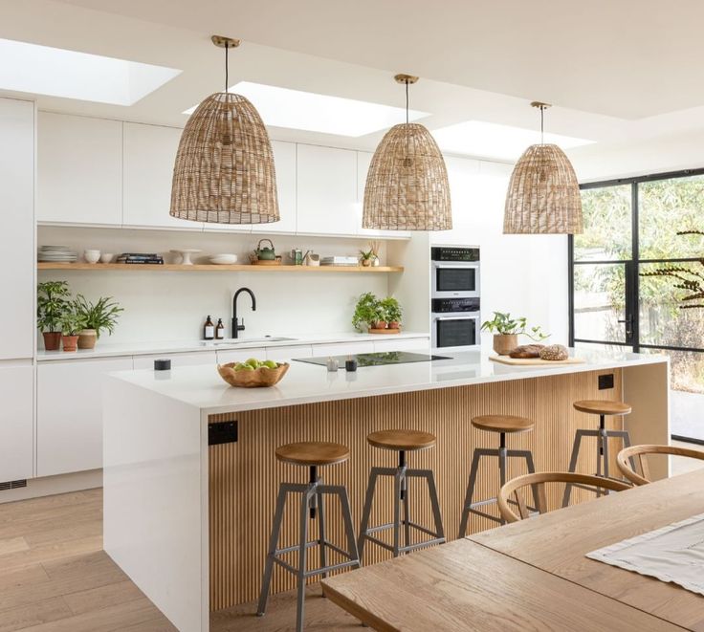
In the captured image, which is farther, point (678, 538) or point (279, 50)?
point (279, 50)

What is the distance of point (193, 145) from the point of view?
2.86 m

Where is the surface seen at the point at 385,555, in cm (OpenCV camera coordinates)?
(17, 119, 354)

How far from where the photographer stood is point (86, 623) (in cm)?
291

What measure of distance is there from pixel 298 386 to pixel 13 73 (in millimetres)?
2874

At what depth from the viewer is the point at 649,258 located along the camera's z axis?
253 inches

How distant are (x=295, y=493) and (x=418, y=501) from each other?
29.0 inches

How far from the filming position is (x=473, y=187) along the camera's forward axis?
6.66 m

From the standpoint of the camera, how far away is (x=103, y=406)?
355 centimetres

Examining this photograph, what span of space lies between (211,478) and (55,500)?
2117 millimetres

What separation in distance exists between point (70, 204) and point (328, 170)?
2.13 meters

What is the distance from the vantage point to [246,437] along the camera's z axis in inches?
123

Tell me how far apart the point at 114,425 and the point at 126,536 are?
1.71ft

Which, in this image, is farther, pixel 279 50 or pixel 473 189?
pixel 473 189

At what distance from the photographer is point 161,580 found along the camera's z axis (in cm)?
295

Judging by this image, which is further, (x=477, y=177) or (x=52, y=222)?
(x=477, y=177)

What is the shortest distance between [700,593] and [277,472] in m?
2.09

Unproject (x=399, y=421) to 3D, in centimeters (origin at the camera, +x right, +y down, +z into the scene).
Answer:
(24, 53, 360)

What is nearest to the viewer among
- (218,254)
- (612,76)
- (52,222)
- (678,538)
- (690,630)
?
(690,630)

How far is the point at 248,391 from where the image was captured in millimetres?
2902

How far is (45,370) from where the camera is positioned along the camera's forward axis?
15.1 feet

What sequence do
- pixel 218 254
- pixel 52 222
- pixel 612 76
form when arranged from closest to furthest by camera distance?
pixel 612 76 < pixel 52 222 < pixel 218 254

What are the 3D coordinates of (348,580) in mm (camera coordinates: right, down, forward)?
(-7, 567, 1522)
